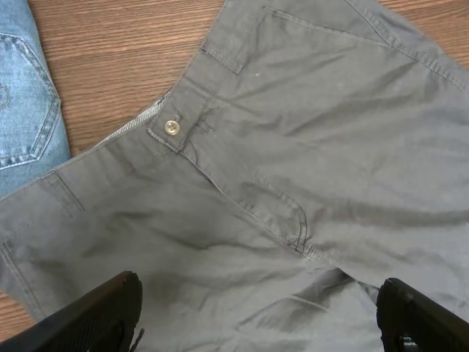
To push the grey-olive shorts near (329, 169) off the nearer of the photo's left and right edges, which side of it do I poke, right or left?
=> left
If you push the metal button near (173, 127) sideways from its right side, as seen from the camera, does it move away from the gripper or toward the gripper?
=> away from the gripper
